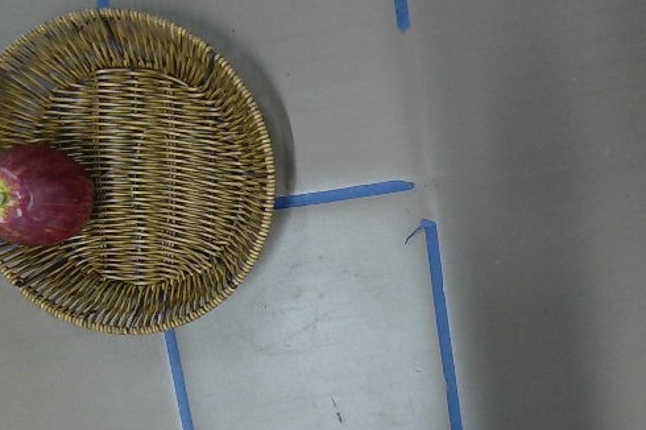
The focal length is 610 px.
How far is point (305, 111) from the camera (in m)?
0.492
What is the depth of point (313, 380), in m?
0.523
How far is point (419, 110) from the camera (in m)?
0.488
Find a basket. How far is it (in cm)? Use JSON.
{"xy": [158, 189], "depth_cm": 49.8}
